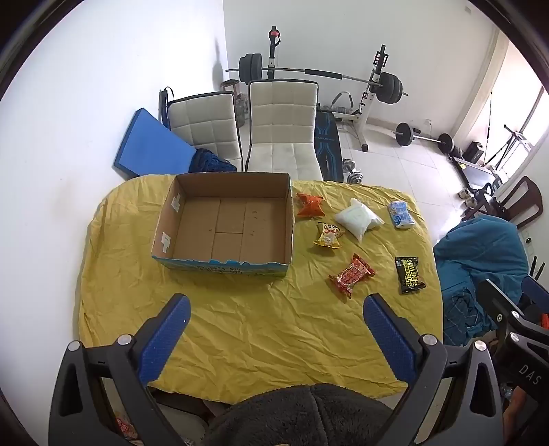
Distance between point [364, 161] and the empty cardboard box at [226, 223] please
Tell me briefly. About 163.0 cm.
Where in the image can you see a blue mat? [151, 144]
I want to know how far point [405, 230] is from the camera. Answer in a sentence. It's roughly 61.0 cm from the lens.
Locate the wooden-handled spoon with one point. I can't see the wooden-handled spoon here.
Is a yellow-covered table visible? (yes/no) Yes.
which is nearer, point [200, 330] or point [256, 275]
Answer in a sentence. Point [200, 330] is closer.
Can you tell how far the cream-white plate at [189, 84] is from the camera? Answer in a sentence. This image doesn't seem to have a cream-white plate in it.
